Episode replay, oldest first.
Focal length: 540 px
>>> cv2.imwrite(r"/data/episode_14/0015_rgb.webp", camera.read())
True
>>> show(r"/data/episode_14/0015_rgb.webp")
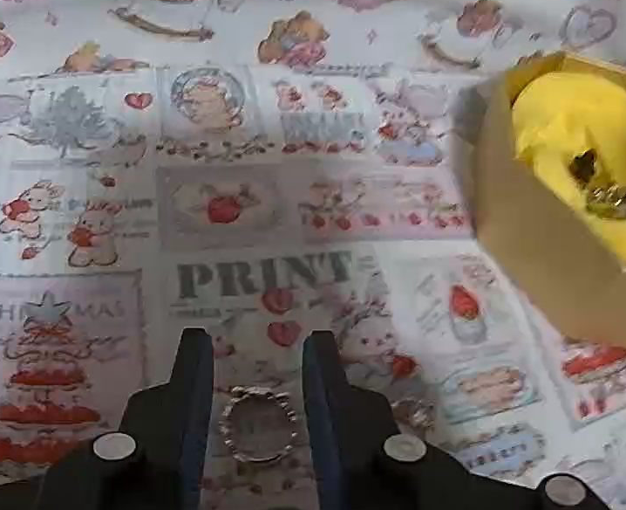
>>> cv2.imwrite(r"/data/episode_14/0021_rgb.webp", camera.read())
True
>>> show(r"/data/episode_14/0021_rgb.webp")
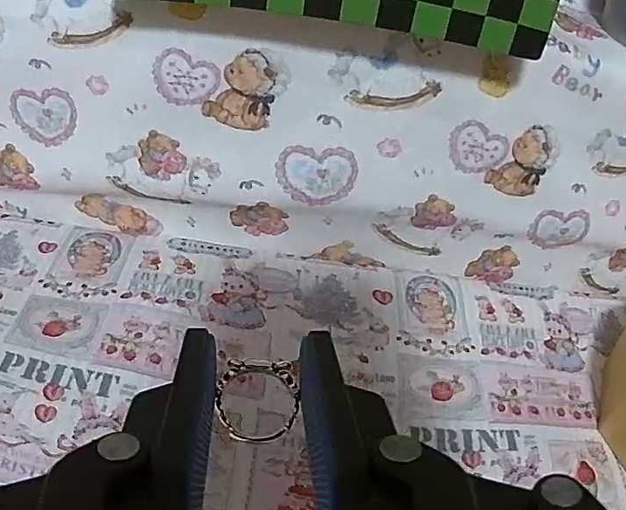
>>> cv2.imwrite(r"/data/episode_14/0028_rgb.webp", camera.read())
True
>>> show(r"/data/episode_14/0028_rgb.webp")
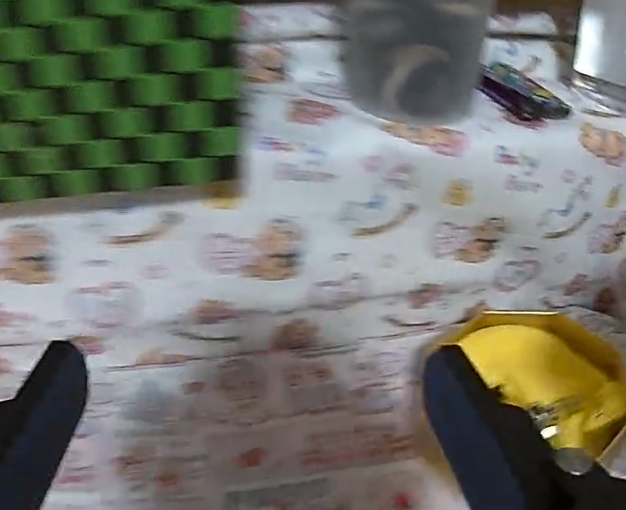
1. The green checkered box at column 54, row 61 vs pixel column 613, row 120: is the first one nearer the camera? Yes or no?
Yes
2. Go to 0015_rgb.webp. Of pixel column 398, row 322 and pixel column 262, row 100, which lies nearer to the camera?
pixel column 398, row 322
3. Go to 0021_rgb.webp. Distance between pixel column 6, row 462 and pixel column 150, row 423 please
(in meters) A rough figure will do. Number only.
0.13
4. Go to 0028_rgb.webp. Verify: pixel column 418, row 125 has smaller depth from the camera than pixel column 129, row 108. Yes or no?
No
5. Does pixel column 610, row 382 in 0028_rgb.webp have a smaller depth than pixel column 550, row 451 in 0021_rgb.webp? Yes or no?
No
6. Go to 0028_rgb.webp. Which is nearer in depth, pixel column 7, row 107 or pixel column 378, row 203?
pixel column 7, row 107
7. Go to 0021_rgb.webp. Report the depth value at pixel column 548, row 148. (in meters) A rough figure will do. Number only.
0.23
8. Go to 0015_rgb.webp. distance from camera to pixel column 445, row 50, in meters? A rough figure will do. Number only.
0.23
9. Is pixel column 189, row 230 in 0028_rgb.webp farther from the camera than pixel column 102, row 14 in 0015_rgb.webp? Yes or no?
Yes
